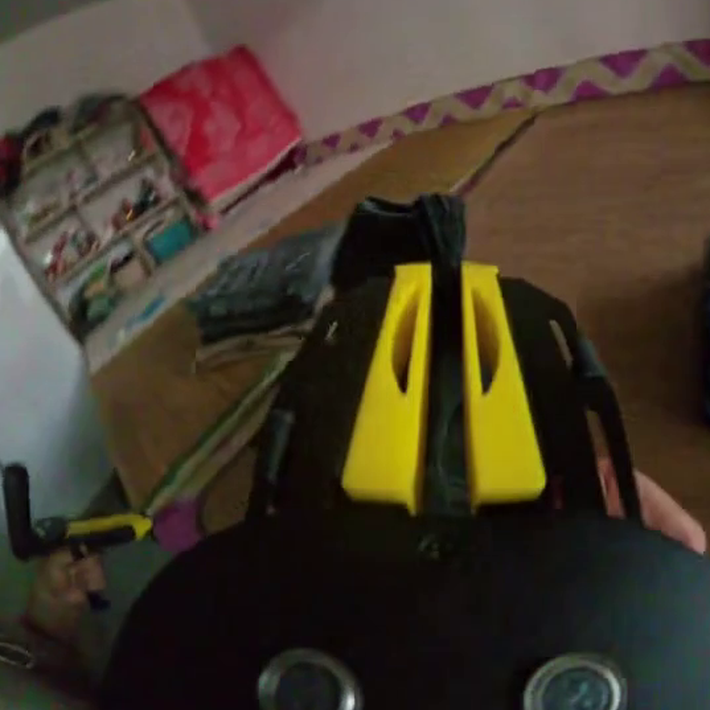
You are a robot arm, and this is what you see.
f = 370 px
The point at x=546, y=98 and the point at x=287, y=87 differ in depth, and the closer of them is the point at x=546, y=98.
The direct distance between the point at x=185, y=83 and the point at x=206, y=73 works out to 0.22 metres.
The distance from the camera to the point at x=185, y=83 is 2.54 metres.
